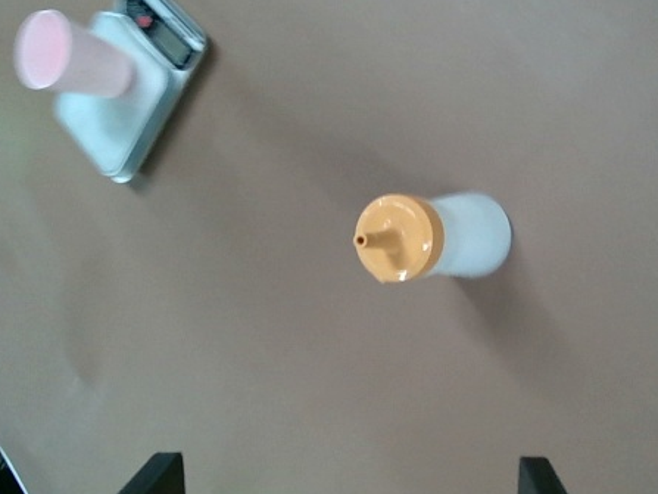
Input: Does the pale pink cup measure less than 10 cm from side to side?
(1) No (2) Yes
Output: 2
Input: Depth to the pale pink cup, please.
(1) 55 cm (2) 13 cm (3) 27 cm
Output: 1
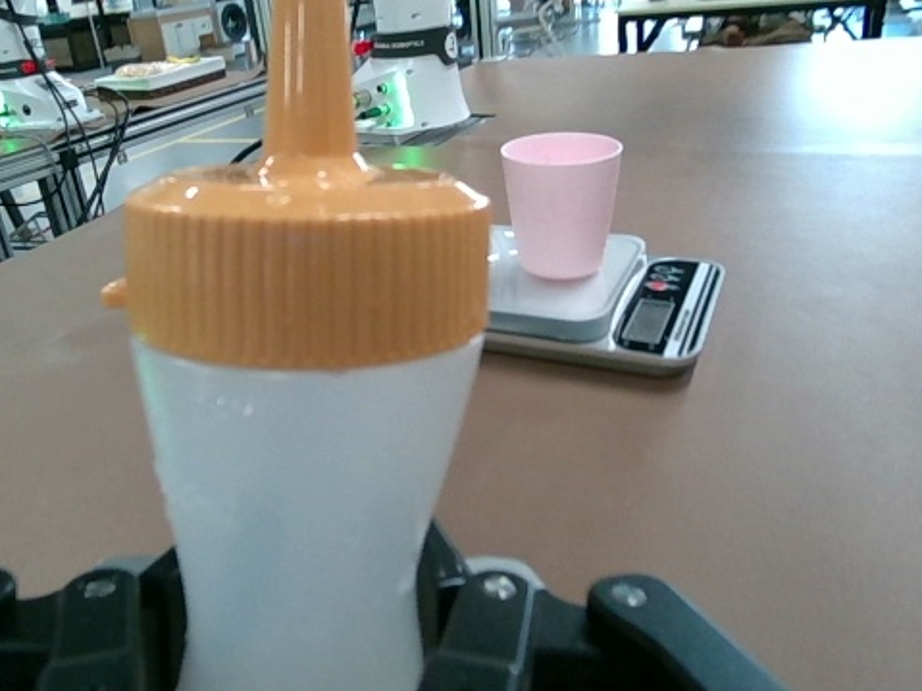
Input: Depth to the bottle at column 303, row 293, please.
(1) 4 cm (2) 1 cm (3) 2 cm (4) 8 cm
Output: 4
